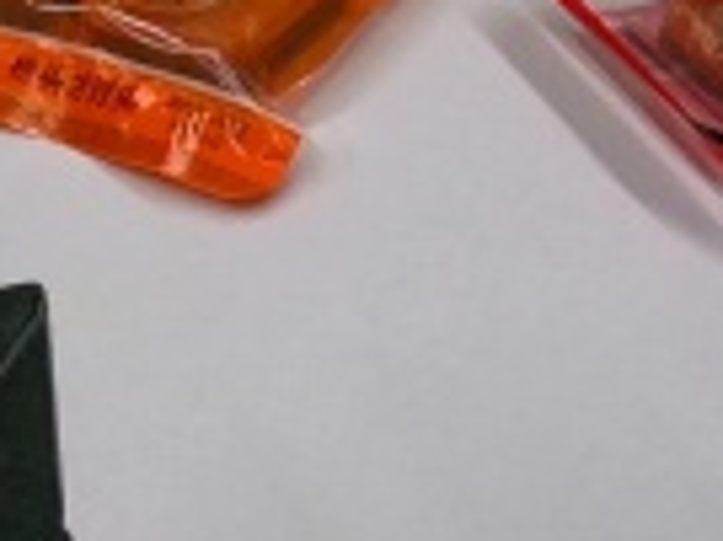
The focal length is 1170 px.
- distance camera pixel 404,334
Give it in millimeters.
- about 248 millimeters
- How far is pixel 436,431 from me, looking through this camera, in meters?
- about 0.229 meters
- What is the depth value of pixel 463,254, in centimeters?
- about 26.5 centimeters
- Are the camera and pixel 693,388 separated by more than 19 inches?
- no
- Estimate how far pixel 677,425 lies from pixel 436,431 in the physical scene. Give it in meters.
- about 0.047 meters
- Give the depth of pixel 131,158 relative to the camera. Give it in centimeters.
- about 29.1 centimeters
